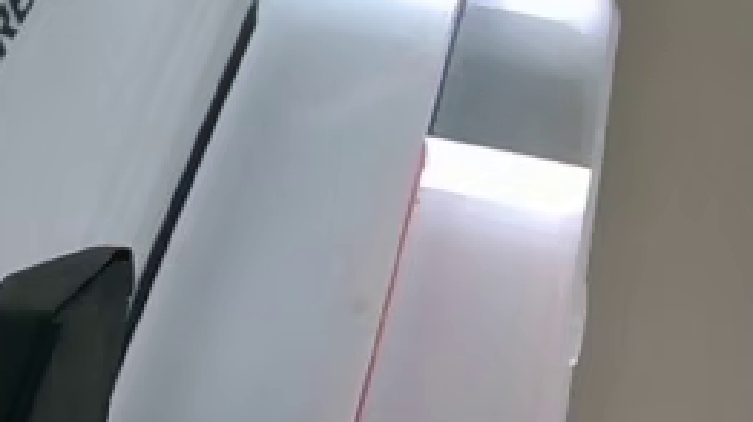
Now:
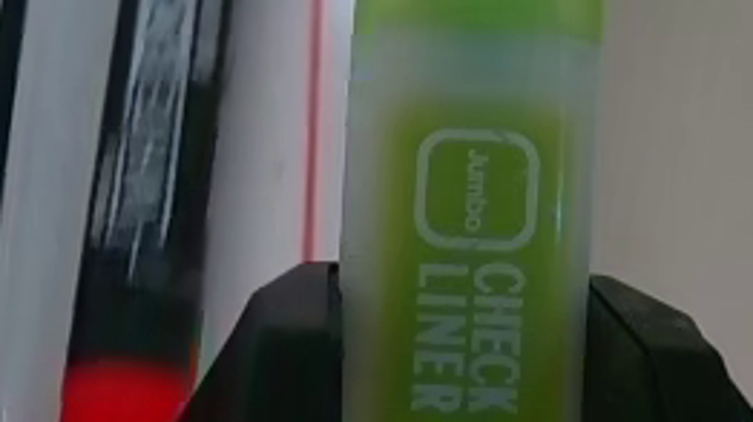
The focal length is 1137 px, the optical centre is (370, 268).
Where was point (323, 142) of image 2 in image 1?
[389, 301]
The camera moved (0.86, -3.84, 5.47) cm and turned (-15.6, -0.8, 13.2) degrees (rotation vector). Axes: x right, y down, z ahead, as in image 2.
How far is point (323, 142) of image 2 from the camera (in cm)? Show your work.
Same point in image 1: (389, 301)
Lens distortion: small
With the camera's turn undone = (389, 301) rotated by (15.6, 0.8, -13.2) degrees = (376, -19)
Parallax in y = -19 - 142 = -161 px
Pixels from centre = -19 - 268 = -287 px
Depth = (focal length * move down - pixels from centre * move ahead) / parallax = (1137 * (-3.84) - (-287) * 5.47) / (-161) = (-4366.08 - (-1569.89)) / (-161) = -2796.19 / (-161) = 17.4 cm
